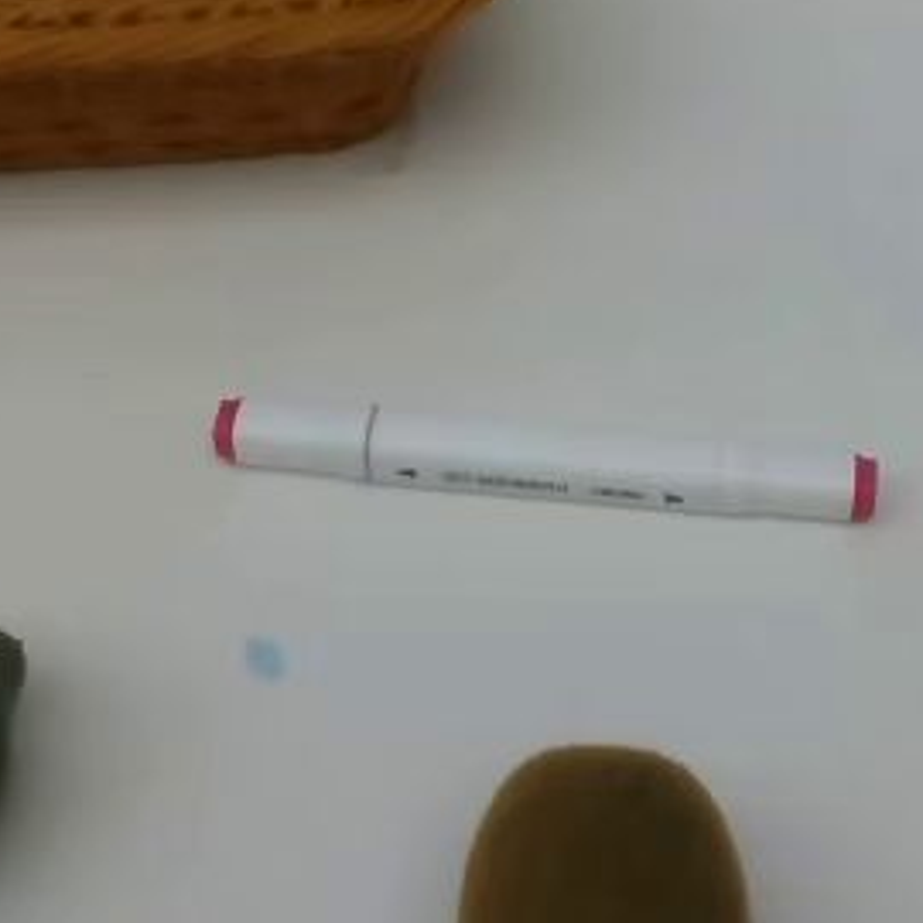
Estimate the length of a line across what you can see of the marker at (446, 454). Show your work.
Real span ≈ 15.5 cm
Endpoints: (210, 431), (880, 497)
Apparent span = √((880 − 210)² + (497 − 431)²) = 673 px
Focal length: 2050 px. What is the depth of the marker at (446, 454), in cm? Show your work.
Distance = focal length × real span / apparent span = 2050 × 15.5 / 673 = 47.2 cm
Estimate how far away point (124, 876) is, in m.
0.411
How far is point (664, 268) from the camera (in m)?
0.528
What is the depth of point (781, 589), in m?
0.462
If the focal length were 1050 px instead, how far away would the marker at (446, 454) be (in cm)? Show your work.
Distance = focal length × real span / apparent span = 1050 × 15.5 / 673 = 24.2 cm
